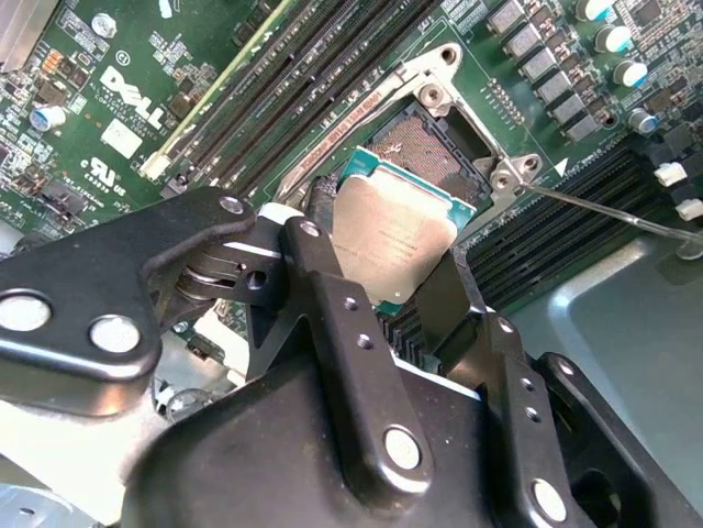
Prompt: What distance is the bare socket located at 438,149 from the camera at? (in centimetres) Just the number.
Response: 17.3

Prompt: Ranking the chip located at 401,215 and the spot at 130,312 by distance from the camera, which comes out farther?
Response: chip located at 401,215

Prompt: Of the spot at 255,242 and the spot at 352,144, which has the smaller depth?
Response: spot at 255,242

